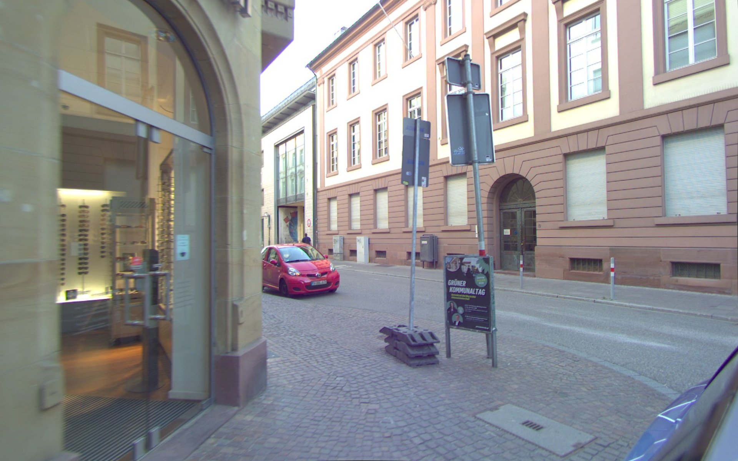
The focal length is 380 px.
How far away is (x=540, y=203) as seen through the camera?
13.3 metres

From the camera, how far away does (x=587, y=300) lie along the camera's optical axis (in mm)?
9220

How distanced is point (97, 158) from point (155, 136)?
475 centimetres

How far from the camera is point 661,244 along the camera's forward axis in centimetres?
1044

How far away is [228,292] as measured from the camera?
1058 cm

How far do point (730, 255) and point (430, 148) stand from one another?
9.18 meters

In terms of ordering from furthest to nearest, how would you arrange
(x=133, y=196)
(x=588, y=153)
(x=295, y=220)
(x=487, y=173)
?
1. (x=295, y=220)
2. (x=487, y=173)
3. (x=588, y=153)
4. (x=133, y=196)

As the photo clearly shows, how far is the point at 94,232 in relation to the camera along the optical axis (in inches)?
256

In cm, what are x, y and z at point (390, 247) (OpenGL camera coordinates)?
(138, -107, -2020)

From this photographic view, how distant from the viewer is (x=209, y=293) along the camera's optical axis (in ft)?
34.0

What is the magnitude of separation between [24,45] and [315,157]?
26.8m

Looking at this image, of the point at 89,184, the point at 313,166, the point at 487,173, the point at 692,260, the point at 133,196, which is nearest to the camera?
the point at 133,196

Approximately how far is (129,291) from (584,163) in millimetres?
12843

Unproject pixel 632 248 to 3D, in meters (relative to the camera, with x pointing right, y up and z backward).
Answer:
(7.74, -0.62, -10.99)

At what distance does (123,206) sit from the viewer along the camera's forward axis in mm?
5351

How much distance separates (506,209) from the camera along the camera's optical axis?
1526 cm

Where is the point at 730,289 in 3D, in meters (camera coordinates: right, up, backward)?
(8.90, -1.49, -9.27)

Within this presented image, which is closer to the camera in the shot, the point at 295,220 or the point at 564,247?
the point at 564,247

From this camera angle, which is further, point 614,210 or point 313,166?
point 313,166

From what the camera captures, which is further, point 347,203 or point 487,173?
point 347,203

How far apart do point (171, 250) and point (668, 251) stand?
478 inches

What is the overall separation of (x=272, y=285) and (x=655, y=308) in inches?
372

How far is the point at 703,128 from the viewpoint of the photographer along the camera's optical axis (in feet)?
32.4
